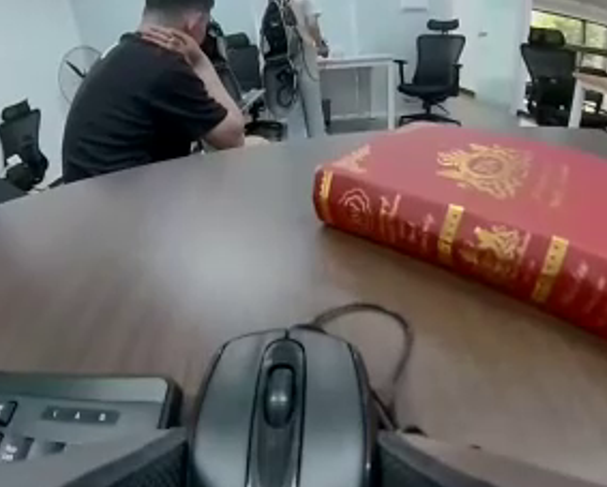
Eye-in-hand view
Give me the direct distance from the surface at (9, 108) to the red book seen at (530, 241). Answer in inches. No need to be exact. Number only.
153
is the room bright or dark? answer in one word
bright
what is distance of the red book seen at (530, 241) to the camera
Answer in inches. No need to be exact. Number only.
6
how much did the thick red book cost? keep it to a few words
can't tell from the photo
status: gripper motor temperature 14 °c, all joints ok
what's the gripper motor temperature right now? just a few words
it's 14 °c
Need depth of the surface at (451, 395) from the camera. Answer in inches. No need to be exact. Number only.
5
Tell me whether the surface at (127, 400) is closer to the camera than the surface at (423, 43). Write 1 for yes and 0 for no.
1
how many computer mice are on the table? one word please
one
